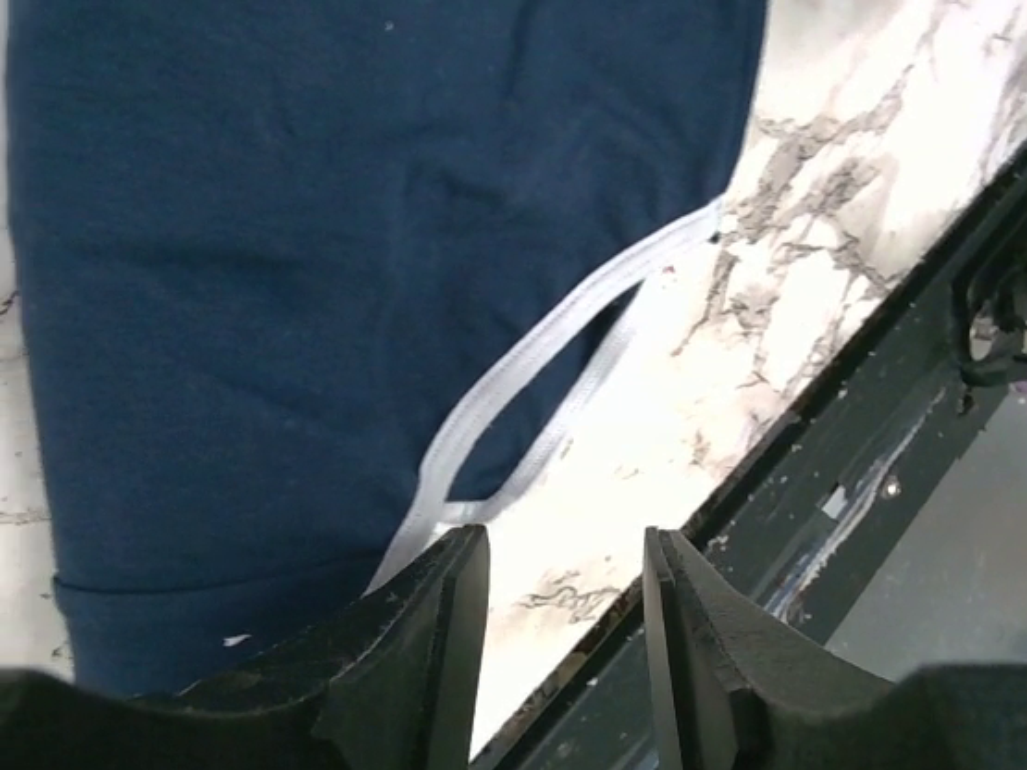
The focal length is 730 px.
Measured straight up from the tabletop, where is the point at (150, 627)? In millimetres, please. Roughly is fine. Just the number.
25

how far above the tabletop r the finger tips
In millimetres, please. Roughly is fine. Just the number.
53

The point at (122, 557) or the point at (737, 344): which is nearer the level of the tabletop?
point at (737, 344)

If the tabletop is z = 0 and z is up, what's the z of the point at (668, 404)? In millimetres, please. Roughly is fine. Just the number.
0

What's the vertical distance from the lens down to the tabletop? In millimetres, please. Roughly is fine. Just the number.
157

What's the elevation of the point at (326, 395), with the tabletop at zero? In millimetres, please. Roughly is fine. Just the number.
19

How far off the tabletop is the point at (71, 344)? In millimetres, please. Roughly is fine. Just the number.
18

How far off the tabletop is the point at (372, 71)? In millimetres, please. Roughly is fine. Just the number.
16

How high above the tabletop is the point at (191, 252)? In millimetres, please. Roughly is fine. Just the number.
19

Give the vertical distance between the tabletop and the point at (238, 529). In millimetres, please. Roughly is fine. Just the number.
25

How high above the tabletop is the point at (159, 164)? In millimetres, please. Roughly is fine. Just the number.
19

